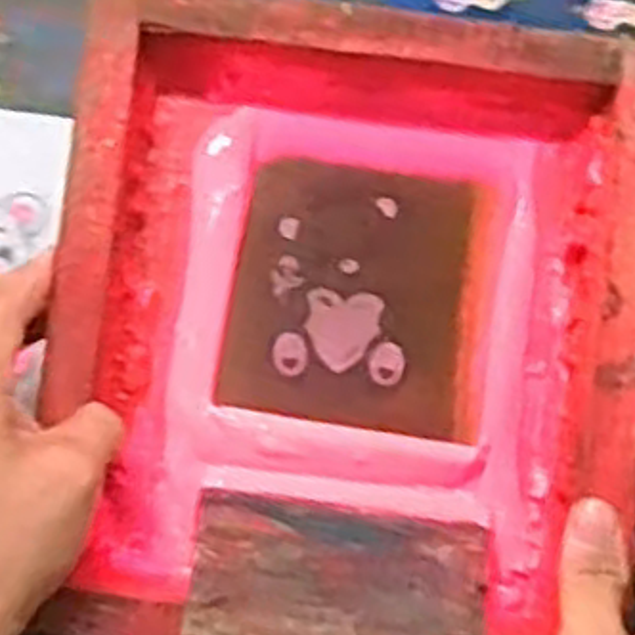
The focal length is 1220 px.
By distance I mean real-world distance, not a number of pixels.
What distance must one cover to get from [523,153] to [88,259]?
0.193 m

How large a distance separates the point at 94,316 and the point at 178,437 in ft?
0.233

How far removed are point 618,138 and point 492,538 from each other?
17.3 centimetres

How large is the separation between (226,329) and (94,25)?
5.48 inches

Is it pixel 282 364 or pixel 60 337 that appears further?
pixel 282 364

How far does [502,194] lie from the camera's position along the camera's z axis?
53.2 centimetres

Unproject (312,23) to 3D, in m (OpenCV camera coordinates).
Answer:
(-0.002, -0.119, 0.492)

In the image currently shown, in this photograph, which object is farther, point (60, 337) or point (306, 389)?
point (306, 389)

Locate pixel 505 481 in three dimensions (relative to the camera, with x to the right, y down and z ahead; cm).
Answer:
(8.0, 6.9, 53.0)

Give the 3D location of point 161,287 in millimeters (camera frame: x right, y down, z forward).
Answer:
(-67, -13, 524)

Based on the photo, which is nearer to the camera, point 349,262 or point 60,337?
point 60,337

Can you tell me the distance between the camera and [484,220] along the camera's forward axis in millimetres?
533

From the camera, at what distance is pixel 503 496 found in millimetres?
529

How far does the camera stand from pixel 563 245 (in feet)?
1.748

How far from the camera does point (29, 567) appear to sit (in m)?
0.429

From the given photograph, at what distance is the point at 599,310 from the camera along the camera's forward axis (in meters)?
0.498

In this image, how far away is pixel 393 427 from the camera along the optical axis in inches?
20.87

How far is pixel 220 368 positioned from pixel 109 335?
0.162 ft

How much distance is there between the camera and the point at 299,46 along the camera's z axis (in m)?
0.490

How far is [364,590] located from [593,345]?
0.134 metres

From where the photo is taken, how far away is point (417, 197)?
0.533 meters
